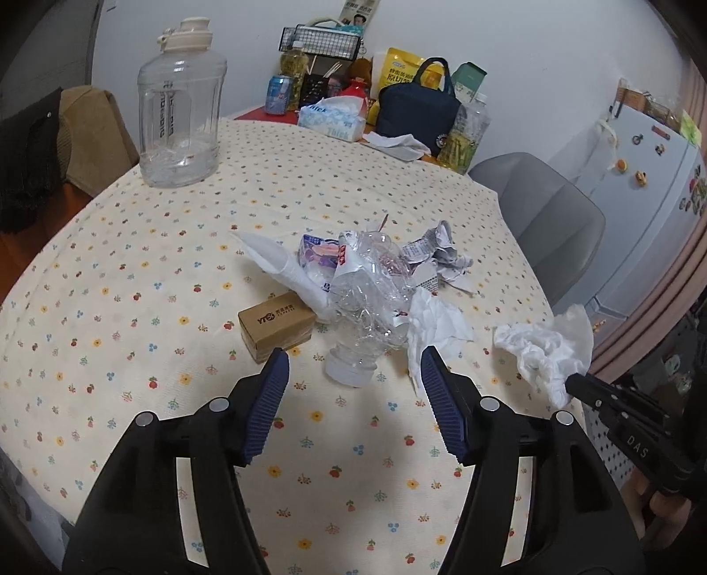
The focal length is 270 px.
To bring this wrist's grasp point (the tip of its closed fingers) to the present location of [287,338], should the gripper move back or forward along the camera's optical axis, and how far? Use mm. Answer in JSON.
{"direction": "forward", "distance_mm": 43}

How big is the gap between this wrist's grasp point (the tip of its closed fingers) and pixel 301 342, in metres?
0.072

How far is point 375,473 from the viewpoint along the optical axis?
0.461 feet

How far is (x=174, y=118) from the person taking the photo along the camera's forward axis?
0.228m

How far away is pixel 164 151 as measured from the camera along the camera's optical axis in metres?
0.251

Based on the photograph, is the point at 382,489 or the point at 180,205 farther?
the point at 180,205

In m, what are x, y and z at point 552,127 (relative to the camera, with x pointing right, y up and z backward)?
(0.881, 0.689, -0.806)

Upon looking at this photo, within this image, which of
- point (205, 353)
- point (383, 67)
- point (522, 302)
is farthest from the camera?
point (383, 67)

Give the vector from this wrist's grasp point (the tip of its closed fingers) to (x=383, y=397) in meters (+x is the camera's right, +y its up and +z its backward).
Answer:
(0.022, -0.047, -0.051)

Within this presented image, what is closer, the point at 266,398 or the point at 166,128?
the point at 266,398

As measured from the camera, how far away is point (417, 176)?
20.03 inches

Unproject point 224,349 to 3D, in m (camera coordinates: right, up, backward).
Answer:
(-0.091, -0.046, -0.172)

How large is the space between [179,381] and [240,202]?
0.219 m

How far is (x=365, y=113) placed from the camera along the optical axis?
0.595 metres

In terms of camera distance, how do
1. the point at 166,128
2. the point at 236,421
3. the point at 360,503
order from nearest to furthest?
1. the point at 236,421
2. the point at 360,503
3. the point at 166,128

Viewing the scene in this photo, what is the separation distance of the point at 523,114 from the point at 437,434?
121.9cm

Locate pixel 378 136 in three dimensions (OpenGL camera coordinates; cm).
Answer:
(6.6, 38.9, -64.4)

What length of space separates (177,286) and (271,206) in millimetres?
153

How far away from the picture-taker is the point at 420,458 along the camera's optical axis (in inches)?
6.05

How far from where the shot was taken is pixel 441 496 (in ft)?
0.442

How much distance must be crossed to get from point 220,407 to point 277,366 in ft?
0.098

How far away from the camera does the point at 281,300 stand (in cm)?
17.6

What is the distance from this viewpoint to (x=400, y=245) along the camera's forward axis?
0.317 meters

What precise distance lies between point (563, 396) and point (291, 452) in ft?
0.694

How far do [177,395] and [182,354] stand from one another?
0.099 ft

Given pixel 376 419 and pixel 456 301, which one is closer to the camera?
pixel 376 419

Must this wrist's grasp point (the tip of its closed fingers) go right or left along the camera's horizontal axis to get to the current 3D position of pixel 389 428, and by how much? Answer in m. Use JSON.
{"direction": "right", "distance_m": 0.025}
